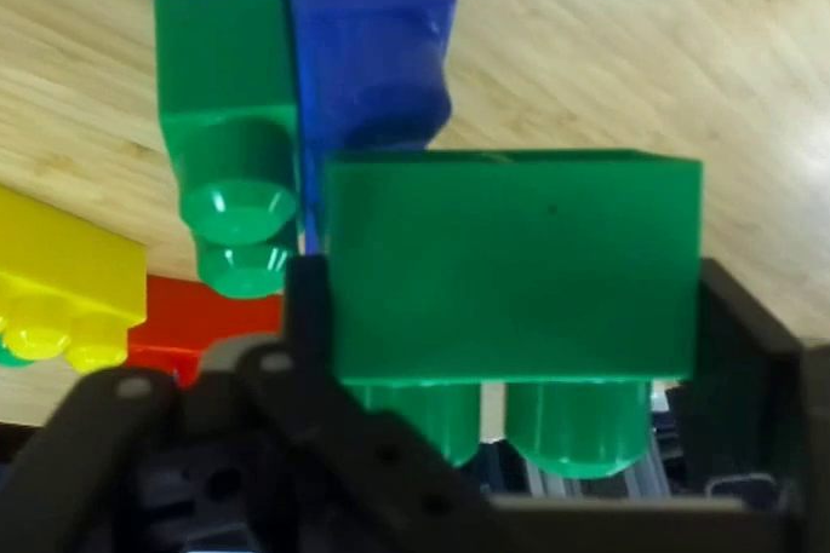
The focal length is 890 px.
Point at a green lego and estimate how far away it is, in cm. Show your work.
Location: (223, 27)
Endpoints: (167, 144), (295, 138)
Apparent span = √((295 - 167)² + (144 - 138)²) = 128 px
Physical span ≈ 3.0 cm
Depth = focal length × physical span / apparent span = 890 × 3.0 / 128 = 20.9 cm
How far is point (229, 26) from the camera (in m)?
0.208
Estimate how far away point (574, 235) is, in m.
0.141
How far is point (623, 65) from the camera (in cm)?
33.5
